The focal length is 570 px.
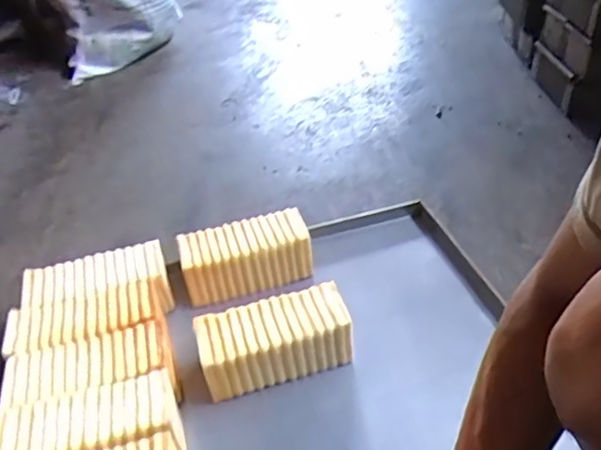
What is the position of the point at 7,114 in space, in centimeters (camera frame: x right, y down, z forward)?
(-67.9, -25.7, 135.2)

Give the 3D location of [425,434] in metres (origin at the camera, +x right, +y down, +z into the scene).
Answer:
(0.147, 0.248, 0.666)

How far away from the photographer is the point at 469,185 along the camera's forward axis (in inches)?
41.52

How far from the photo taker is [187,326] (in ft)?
2.72

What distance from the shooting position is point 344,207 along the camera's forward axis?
99.6 cm

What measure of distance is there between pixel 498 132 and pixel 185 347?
0.77m

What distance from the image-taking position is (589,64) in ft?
3.77

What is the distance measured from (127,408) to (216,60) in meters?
1.21

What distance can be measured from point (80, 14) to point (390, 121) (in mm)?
855

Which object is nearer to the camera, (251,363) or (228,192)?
(251,363)

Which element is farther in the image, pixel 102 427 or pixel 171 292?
pixel 171 292

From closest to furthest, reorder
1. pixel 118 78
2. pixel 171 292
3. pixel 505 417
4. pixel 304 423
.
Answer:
pixel 505 417, pixel 304 423, pixel 171 292, pixel 118 78

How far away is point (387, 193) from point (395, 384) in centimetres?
39.3

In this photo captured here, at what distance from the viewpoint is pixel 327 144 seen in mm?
1213

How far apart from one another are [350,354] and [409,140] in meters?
0.59

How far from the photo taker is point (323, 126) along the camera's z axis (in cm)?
126.9

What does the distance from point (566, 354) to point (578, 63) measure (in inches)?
41.00

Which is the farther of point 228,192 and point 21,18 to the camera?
point 21,18

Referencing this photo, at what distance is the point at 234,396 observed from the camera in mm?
724

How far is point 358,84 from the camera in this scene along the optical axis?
1.43 metres

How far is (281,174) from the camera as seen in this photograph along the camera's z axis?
1.14m

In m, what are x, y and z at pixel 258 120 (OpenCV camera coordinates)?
(-0.096, -0.238, 1.296)

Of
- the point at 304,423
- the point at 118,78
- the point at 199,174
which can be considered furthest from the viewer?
the point at 118,78
